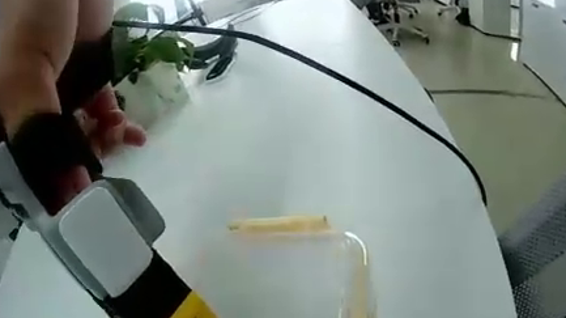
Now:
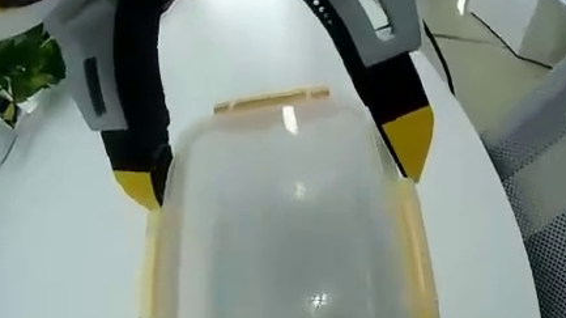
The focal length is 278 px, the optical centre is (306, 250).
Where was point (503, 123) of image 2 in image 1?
[521, 226]
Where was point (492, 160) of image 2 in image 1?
[507, 264]
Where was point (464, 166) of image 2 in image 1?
[473, 276]
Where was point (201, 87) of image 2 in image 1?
[242, 172]
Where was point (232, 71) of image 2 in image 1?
[269, 159]
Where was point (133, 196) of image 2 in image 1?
hidden
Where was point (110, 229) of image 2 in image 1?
hidden
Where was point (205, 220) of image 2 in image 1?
out of view
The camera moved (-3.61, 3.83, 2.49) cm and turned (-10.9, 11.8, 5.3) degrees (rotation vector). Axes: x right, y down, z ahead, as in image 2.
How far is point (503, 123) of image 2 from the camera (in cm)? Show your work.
Same point in image 1: (521, 226)
Lens distortion: too large to triangulate
Depth ≈ 17.2 cm
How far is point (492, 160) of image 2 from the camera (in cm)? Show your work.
Same point in image 1: (507, 264)
Lens distortion: too large to triangulate
Depth ≈ 19.8 cm
